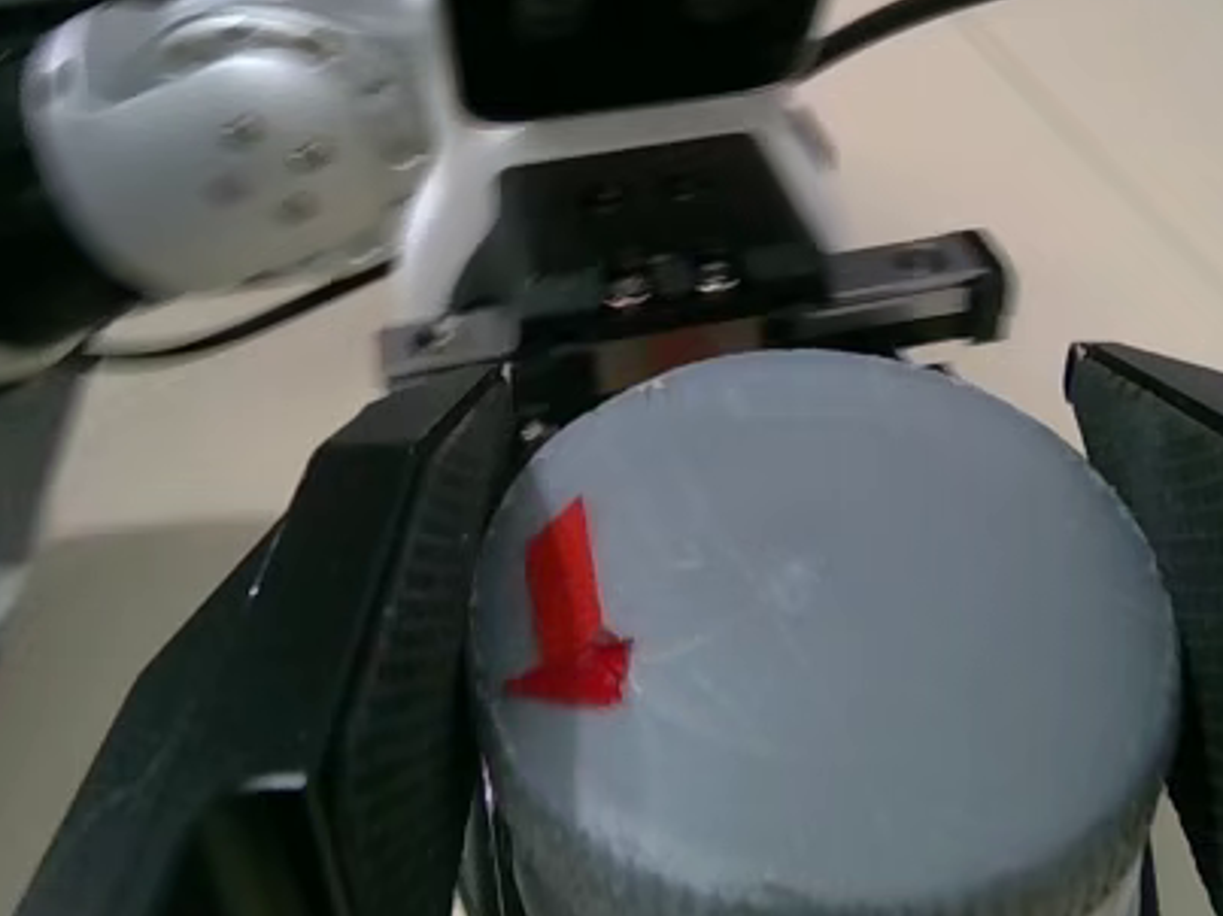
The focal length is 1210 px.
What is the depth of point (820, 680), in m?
0.072
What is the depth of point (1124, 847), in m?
0.067
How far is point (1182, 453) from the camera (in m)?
0.082
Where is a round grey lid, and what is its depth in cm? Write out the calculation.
Position in the image: (823, 653)
Edge pixels: (474, 677), (1175, 677)
Apparent span = 1175 - 474 = 701 px
Actual span: about 4.3 cm
Depth = focal length * actual span / apparent span = 1210 * 4.3 / 701 = 7.4 cm
